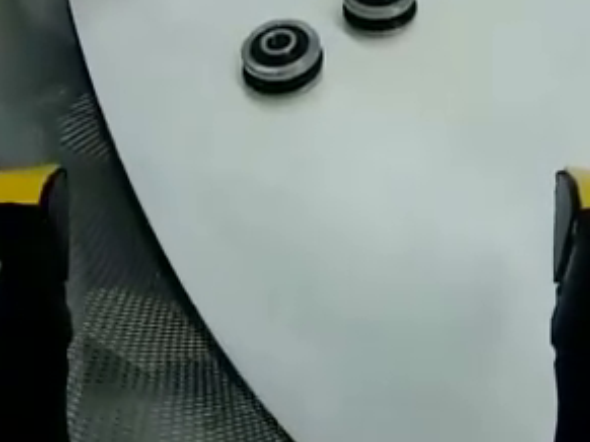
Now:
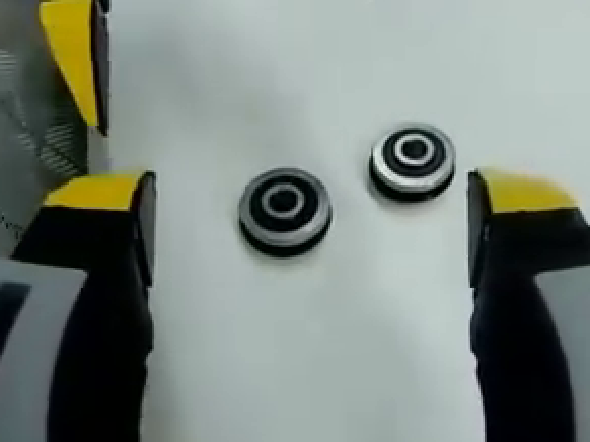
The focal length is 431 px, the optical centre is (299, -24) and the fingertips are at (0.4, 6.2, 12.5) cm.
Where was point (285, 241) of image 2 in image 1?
[286, 73]
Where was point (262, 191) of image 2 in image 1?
[259, 38]
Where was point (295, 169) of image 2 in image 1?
[283, 19]
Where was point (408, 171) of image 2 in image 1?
[375, 2]
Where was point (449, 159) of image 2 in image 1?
out of view
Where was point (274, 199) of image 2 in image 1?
[271, 42]
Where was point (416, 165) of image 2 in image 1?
out of view
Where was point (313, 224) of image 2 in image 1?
[307, 56]
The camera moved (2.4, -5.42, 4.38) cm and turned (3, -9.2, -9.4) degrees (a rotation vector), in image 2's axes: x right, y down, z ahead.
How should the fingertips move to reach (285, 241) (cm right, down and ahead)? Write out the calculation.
Same point in image 1: (286, 73)
Lens distortion: too large to triangulate
Depth by eye ≈ 15.7 cm
Right of the camera ≈ -0.6 cm
Down from the camera ≈ 11.2 cm
Offset = (right, down, depth) - fingertips = (-0.6, 11.2, 15.7) - (0.4, 6.2, 12.5) = (-1.0, 5.0, 3.2) cm
Would the fingertips close on that exact spot? no
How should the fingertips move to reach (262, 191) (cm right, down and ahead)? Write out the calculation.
Same point in image 1: (259, 38)
Lens distortion: too large to triangulate
Depth by eye ≈ 17.9 cm
Right of the camera ≈ -1.7 cm
Down from the camera ≈ 9.9 cm
Offset = (right, down, depth) - fingertips = (-1.7, 9.9, 17.9) - (0.4, 6.2, 12.5) = (-2.1, 3.7, 5.4) cm
Would the fingertips close on that exact spot? no
